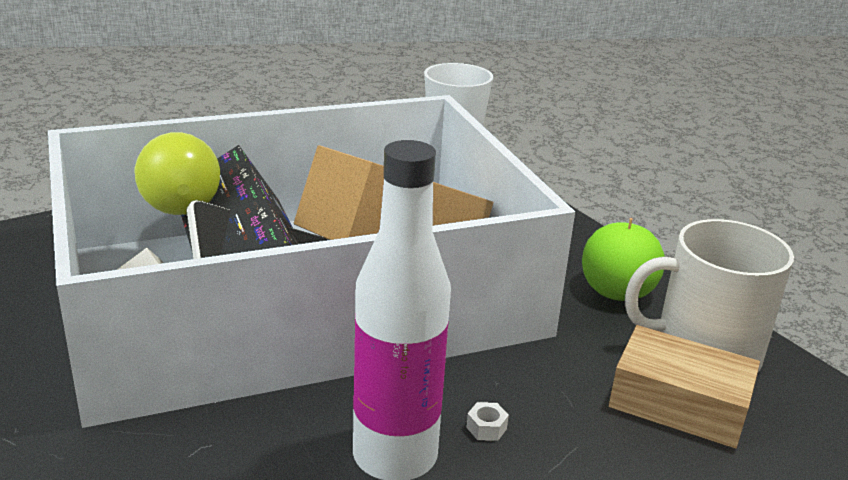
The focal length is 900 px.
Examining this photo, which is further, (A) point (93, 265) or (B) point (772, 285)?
(A) point (93, 265)

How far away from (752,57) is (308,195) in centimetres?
380.7

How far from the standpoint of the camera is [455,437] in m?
0.650

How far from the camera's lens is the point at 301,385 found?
0.691 meters

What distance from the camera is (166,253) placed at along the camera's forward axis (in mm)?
843

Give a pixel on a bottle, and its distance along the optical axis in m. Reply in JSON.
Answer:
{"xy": [401, 325], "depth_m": 0.546}

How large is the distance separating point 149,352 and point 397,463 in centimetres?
19.0

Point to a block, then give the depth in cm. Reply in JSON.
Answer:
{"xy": [684, 385], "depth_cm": 65.5}

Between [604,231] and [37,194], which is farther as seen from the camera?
[37,194]

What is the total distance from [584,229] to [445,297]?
41.0 cm

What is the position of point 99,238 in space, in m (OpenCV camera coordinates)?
(-0.304, -0.001, 0.844)

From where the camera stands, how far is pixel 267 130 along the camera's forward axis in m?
0.852

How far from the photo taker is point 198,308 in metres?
0.625

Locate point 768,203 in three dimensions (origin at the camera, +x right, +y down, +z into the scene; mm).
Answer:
(1074, -114, 2809)

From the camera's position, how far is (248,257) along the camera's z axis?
621 millimetres

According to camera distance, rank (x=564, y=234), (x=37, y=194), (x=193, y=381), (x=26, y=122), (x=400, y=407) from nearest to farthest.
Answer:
(x=400, y=407) → (x=193, y=381) → (x=564, y=234) → (x=37, y=194) → (x=26, y=122)

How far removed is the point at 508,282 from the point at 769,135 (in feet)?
9.436

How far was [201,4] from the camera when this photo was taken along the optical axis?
148.36 inches

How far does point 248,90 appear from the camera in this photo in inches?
134.50
